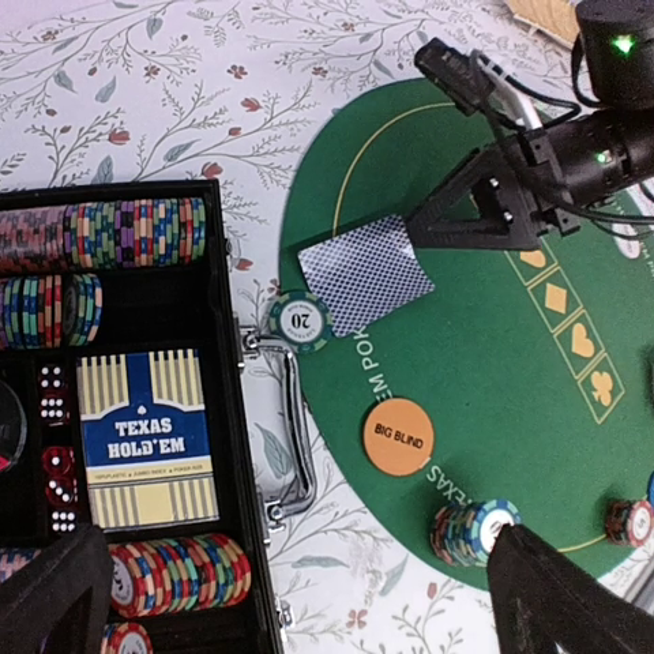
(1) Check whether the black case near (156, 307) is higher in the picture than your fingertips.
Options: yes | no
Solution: yes
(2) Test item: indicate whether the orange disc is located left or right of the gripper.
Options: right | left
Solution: right
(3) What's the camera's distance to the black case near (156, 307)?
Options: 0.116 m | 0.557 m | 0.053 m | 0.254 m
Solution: 0.254 m
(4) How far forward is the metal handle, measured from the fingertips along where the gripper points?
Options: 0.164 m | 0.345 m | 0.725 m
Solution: 0.164 m
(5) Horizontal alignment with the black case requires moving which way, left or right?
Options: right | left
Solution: left
